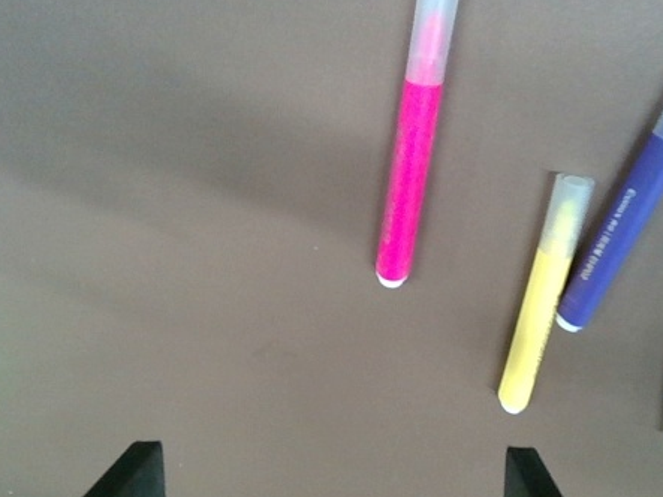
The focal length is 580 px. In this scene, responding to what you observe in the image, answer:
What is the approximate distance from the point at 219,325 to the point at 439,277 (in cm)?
12.7

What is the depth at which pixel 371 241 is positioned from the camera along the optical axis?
0.278 m

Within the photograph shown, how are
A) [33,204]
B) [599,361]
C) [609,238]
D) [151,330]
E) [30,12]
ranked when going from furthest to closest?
1. [151,330]
2. [33,204]
3. [599,361]
4. [30,12]
5. [609,238]

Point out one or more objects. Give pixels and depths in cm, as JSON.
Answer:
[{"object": "pink pen", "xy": [410, 151], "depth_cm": 24.1}]

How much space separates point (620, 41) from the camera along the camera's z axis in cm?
21.1

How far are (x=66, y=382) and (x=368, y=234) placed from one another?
9.14 inches

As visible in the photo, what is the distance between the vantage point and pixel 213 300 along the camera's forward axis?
0.317 metres

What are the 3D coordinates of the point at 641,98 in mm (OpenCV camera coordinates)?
(121, -59, 218)

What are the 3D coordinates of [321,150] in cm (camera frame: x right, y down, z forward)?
(-0.4, -4.3, 26.0)

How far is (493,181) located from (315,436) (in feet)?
0.642

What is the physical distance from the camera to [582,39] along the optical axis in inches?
8.41

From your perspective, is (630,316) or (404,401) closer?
(630,316)

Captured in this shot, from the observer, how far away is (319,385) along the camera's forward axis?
0.332 metres

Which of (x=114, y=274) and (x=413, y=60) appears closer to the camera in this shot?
(x=413, y=60)

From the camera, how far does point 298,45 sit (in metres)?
0.240

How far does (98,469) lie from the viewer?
419 mm

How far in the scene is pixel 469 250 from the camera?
26.8 centimetres

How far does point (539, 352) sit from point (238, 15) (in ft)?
0.673
